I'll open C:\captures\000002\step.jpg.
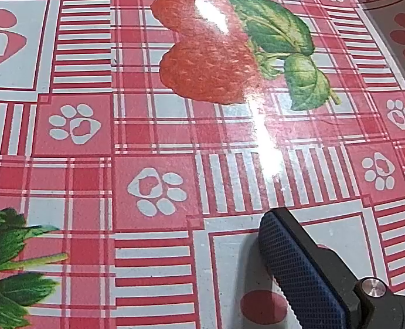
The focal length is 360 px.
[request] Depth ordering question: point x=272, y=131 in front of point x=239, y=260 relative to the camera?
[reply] no
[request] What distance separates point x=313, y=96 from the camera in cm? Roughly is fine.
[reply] 16
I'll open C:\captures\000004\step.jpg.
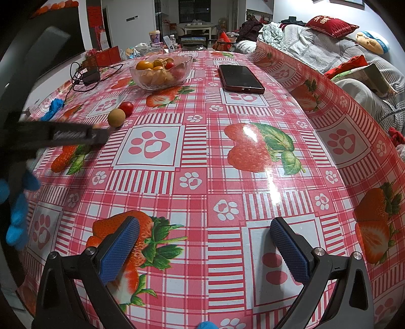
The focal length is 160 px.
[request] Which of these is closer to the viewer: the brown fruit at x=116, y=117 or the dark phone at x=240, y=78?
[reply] brown fruit
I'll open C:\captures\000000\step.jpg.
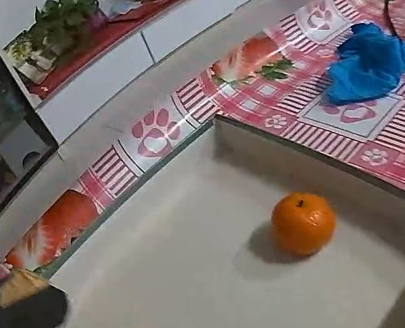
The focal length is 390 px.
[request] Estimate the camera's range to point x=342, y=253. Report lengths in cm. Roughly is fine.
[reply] 21
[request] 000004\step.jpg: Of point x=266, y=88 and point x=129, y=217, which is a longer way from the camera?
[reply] point x=266, y=88
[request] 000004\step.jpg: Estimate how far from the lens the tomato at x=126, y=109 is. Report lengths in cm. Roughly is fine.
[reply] 19
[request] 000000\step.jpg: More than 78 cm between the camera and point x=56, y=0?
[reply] yes
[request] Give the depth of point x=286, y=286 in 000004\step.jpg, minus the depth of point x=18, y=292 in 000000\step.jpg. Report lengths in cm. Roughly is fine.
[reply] -7
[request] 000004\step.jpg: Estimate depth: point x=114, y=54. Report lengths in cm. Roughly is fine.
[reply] 177
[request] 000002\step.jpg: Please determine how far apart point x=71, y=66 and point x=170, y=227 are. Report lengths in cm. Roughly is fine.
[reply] 8
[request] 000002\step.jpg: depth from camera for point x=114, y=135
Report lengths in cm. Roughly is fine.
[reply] 13
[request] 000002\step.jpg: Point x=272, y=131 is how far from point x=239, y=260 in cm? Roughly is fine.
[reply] 5
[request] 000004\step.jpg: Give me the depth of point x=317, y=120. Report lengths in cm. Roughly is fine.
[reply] 19
